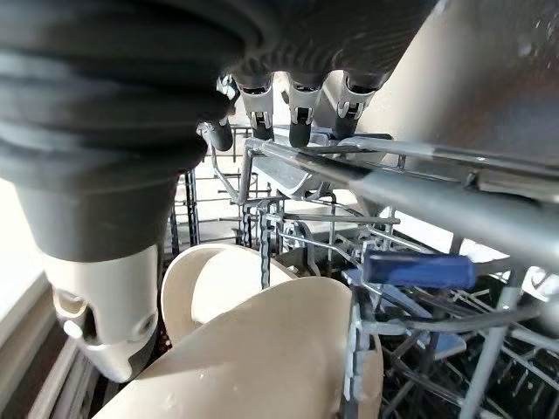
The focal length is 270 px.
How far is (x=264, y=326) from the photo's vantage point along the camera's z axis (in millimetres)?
115

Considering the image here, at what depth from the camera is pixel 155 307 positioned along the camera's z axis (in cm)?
8.7

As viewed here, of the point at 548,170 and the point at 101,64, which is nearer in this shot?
the point at 101,64

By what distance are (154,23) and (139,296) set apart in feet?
0.210

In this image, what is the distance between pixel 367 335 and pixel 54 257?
10.3 centimetres

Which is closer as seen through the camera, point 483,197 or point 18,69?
point 18,69

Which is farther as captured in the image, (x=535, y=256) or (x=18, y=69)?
(x=535, y=256)

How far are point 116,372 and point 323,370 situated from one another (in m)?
0.077

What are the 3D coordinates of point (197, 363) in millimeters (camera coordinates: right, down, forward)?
(-25, 52, 101)

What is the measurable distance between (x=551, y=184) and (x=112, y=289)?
0.449ft

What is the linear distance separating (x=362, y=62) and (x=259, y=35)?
3.9 centimetres

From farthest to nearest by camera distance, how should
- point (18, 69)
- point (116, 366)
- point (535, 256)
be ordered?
point (116, 366)
point (535, 256)
point (18, 69)

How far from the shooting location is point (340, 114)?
6.19 inches

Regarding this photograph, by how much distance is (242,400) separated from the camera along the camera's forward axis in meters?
0.093

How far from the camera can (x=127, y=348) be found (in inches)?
3.32

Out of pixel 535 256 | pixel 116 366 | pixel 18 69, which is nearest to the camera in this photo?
pixel 18 69

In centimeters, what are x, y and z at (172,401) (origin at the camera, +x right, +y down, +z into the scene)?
(-3.1, 5.8, 9.0)

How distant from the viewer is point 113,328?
77 millimetres

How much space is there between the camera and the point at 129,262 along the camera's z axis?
0.069 metres

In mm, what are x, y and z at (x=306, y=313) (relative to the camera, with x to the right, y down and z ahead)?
(18, 41, 123)

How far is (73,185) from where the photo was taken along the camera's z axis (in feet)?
0.169

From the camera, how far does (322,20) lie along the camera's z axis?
2.39 inches

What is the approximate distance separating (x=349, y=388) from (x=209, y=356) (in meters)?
0.055
